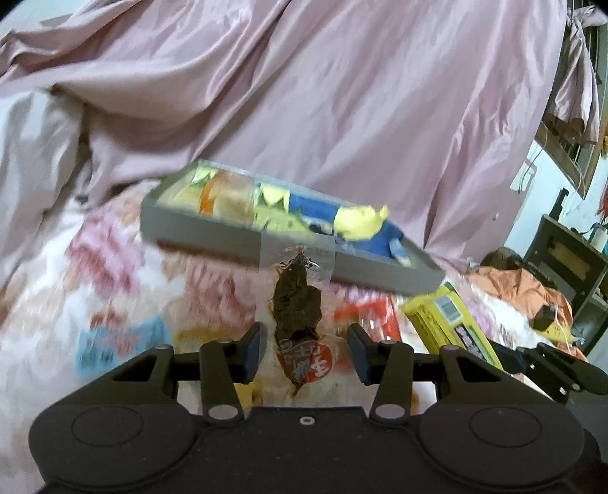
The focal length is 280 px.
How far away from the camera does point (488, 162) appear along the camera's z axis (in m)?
0.587

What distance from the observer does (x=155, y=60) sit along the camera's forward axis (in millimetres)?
255

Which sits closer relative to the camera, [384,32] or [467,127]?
[384,32]

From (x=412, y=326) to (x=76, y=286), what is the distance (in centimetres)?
38.5

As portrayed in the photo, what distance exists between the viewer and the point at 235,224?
0.786ft

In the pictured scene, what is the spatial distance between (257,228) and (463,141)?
2.180ft

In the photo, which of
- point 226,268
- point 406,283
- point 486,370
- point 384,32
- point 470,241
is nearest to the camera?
point 486,370

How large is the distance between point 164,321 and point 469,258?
95.8 centimetres

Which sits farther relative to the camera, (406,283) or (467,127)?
(467,127)

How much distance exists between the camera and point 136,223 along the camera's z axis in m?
0.259

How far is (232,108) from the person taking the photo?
1.281 ft

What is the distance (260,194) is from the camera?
46.1 cm

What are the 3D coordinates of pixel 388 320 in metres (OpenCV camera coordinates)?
(0.094, 0.066, 0.314)

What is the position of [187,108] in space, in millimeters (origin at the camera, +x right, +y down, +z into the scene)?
(-166, -216, 328)

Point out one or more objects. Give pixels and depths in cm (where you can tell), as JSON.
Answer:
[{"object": "yellow packet", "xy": [448, 315]}, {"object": "long grey tray", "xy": [213, 228], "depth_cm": 23.9}, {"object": "red packet", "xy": [372, 315], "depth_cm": 31.3}, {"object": "pink sheet", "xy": [342, 95], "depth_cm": 49.4}]

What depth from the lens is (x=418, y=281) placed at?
31.0 cm

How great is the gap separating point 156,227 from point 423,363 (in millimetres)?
238

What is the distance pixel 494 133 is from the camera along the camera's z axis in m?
0.559
